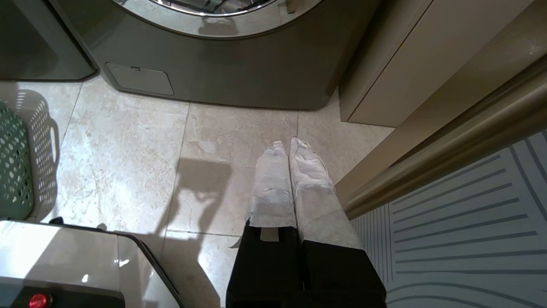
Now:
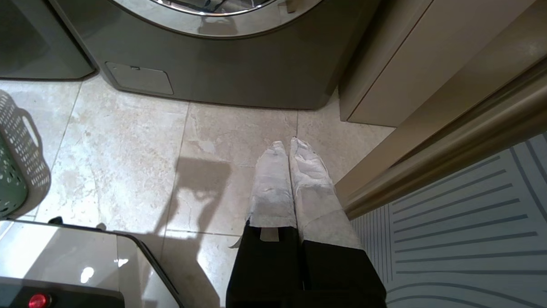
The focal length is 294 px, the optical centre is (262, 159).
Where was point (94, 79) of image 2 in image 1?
[95, 80]
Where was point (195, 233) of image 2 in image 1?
[195, 233]
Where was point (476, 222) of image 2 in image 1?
[476, 222]
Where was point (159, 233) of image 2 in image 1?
[160, 233]
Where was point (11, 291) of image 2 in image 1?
[12, 291]
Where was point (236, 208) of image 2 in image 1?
[236, 209]
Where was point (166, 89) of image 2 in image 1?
[167, 89]
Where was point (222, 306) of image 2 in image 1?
[222, 306]
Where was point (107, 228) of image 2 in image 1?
[108, 228]
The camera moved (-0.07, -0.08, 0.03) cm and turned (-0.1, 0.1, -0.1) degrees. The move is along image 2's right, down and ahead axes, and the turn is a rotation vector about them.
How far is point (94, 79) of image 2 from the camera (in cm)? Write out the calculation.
In image 1: (95, 80)
Lens distortion: small
With the camera's turn undone = (95, 80) rotated by (0.1, -0.1, 0.1) degrees = (94, 79)
Parallax in x = 94 - 94 = 0 px, too small to triangulate
Depth: about 88.1 cm
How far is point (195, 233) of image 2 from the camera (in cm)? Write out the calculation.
In image 1: (195, 233)
Lens distortion: small
With the camera's turn undone = (195, 233) rotated by (0.1, -0.1, 0.1) degrees = (194, 232)
Parallax in x = 194 - 195 = -1 px, too small to triangulate
Depth: about 74.6 cm
